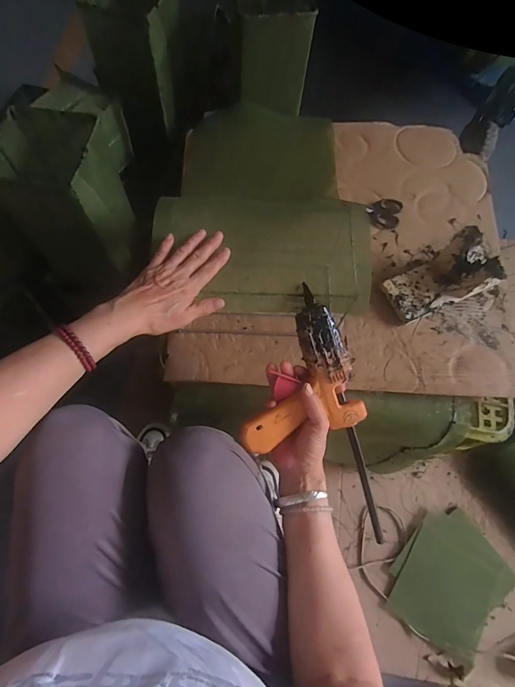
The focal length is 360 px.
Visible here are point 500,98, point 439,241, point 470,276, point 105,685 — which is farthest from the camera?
point 500,98

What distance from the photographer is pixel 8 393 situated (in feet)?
1.031

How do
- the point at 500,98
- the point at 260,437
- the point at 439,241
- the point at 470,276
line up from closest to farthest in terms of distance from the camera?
1. the point at 260,437
2. the point at 470,276
3. the point at 439,241
4. the point at 500,98

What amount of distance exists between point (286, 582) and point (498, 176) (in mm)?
1337

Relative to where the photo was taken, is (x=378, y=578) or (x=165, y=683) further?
(x=378, y=578)

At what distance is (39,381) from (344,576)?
37.3cm

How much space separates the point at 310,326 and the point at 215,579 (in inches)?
11.76

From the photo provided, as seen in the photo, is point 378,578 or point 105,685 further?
point 378,578

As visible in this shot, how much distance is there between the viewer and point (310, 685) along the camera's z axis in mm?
335

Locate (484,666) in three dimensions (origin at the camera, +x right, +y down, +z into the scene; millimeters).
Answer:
(437, 627, 699)

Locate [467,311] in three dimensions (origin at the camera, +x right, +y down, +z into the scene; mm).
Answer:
(347, -51, 628)

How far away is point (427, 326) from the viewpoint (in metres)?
0.616

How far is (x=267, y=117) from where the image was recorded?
79.0cm

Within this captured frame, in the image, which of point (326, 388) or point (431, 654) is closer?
point (326, 388)

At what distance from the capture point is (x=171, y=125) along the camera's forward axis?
2.764 feet

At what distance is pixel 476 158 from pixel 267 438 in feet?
2.367

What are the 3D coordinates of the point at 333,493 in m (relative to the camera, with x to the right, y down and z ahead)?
(0.169, 0.339, 0.815)

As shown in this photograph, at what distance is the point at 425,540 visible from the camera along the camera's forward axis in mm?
772

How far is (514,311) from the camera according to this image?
1.019 m

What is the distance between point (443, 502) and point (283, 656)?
59.0 cm

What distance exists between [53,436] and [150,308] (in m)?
0.170

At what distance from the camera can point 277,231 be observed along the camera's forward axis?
0.602 metres

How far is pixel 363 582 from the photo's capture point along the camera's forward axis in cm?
74.3
